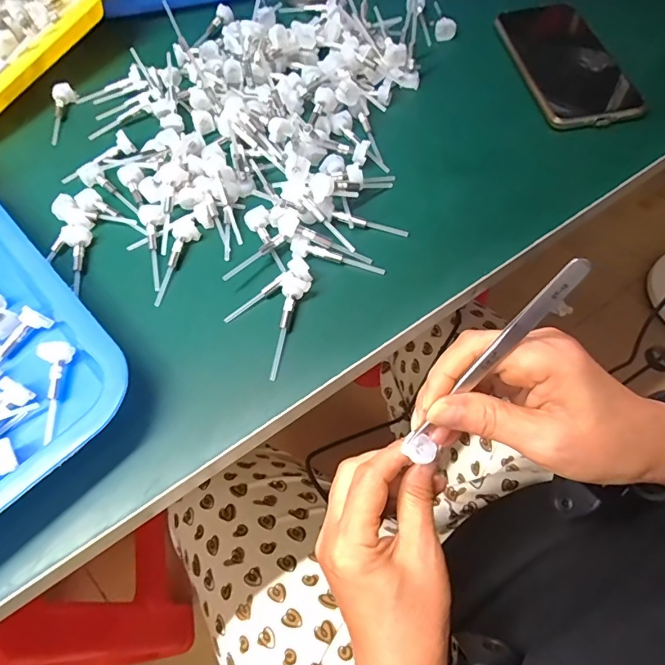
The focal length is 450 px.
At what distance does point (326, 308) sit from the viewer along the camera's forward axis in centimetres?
30.1

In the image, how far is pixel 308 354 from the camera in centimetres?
28.5

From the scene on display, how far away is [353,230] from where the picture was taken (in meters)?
0.323

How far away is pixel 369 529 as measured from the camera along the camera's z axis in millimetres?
237

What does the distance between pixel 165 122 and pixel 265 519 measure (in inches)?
15.28

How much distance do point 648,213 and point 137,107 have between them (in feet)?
4.293

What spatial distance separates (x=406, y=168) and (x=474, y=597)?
1.107 feet

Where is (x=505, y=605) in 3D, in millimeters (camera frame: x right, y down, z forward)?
(120, 189, 311)

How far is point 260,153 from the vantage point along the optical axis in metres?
0.361

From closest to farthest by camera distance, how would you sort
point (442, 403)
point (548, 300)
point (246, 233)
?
point (548, 300)
point (442, 403)
point (246, 233)

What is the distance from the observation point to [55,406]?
0.273m

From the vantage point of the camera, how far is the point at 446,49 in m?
0.440

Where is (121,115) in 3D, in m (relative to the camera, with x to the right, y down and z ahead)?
(-0.188, -0.193, 0.400)

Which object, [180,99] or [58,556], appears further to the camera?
[180,99]

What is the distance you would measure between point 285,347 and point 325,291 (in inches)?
1.92

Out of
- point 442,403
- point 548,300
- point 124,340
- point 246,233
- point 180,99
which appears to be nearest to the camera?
point 548,300

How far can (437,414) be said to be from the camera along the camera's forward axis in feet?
0.764

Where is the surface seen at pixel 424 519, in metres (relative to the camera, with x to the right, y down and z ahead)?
(0.052, 0.105, 0.252)

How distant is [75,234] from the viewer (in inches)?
13.21

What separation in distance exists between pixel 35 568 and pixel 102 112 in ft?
1.245

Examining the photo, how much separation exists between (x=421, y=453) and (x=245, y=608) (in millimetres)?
275

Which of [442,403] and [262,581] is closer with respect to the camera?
[442,403]
